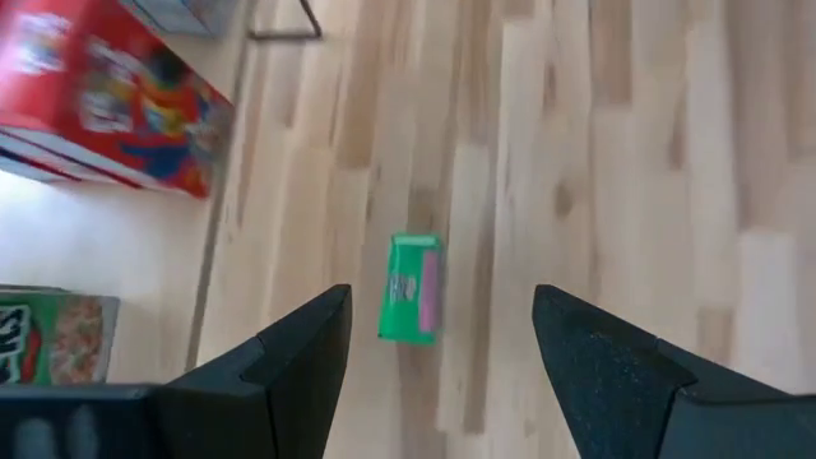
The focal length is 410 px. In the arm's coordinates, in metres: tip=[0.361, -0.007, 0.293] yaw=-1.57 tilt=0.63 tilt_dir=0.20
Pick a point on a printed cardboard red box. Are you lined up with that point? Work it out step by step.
Printed cardboard red box: at (111, 110)
Where the gripper would land if lowered straight down: (468, 334)
Gap right in the image ~ -0.168 m
Gap up in the image ~ 0.103 m
Image right, in the arm's axes = (cos(yaw), sin(yaw)) = (cos(-1.57), sin(-1.57)) = (0.001, -1.000)
Image up, in the arm's axes = (-sin(yaw), cos(yaw)) = (1.000, 0.001)
Move = gap right * image right + gap up * image up = -0.168 * (0.001, -1.000) + 0.103 * (1.000, 0.001) = (0.103, 0.168) m
Target = tip + move = (0.361, -0.007) + (0.103, 0.168) = (0.464, 0.161) m
Distance to move = sqrt(0.103**2 + 0.168**2) = 0.197 m
Lined up (within 0.02 m)? 0.197 >= 0.02, so no
